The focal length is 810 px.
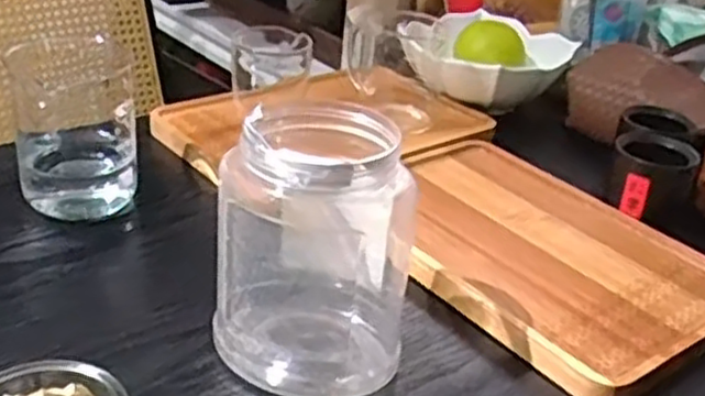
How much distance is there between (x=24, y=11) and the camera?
103.7 centimetres

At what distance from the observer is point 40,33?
105.6cm

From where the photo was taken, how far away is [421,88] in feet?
2.795

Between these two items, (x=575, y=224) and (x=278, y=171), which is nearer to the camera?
(x=278, y=171)

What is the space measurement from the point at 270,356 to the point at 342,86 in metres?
0.421

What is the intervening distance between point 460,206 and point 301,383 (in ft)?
0.852

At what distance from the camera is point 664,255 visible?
2.058 feet

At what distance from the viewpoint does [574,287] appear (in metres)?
0.580

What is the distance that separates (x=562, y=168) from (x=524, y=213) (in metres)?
0.166

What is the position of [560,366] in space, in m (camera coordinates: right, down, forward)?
(0.129, 0.105, 0.503)

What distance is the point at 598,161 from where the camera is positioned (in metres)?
0.784

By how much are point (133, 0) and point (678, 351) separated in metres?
0.892

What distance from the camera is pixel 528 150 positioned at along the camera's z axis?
0.859 m

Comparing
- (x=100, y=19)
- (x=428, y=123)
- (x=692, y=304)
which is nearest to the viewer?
(x=692, y=304)

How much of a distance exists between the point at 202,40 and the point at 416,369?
3.016 feet

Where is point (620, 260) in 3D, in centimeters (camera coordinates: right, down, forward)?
(20.7, 4.8, 62.4)

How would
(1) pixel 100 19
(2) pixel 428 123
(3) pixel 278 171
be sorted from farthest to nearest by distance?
(1) pixel 100 19, (2) pixel 428 123, (3) pixel 278 171

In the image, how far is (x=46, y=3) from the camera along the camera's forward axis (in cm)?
105.1

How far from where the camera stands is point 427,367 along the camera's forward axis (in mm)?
510

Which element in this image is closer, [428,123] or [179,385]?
[179,385]

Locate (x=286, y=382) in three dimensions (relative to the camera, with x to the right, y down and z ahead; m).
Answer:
(-0.039, 0.108, 0.474)

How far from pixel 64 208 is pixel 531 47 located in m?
0.545

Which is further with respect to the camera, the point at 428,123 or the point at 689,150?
the point at 428,123
